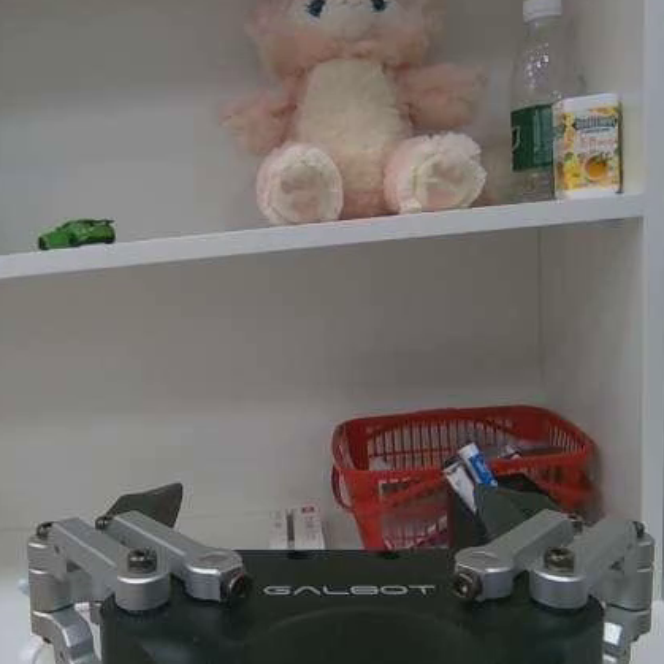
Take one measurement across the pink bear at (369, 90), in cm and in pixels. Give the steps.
Physical size ≈ 20.7 cm
Opposite edges: (259, 94), (483, 87)
Size in the image = √((483 - 259)² + (94 - 87)²) = 224 px
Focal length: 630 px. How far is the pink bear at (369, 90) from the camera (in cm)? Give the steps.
Distance = focal length × physical size / size in the image = 630 × 20.7 / 224 = 58.2 cm
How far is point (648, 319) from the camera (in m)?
0.49
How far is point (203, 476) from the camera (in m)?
0.78
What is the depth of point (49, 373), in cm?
76.6
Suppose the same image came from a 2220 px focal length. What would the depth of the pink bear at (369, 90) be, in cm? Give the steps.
Distance = focal length × physical size / size in the image = 2220 × 20.7 / 224 = 205.2 cm
